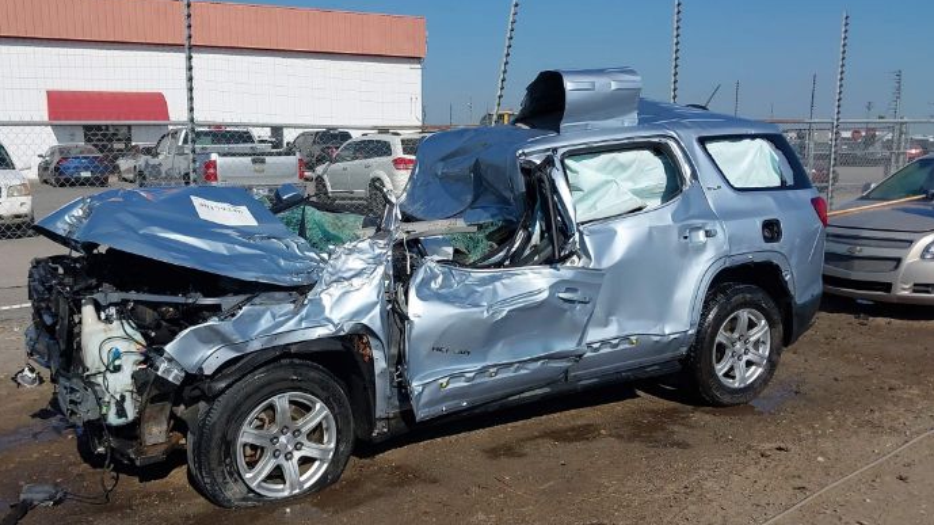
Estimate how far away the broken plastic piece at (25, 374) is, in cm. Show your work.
Edges: (11, 379), (44, 379)
Actual size: about 20.4 cm
Size in the image = 44 - 11 = 33 px
Focal length: about 920 px
Depth = focal length * actual size / size in the image = 920 * 20.4 / 33 = 568.7 cm
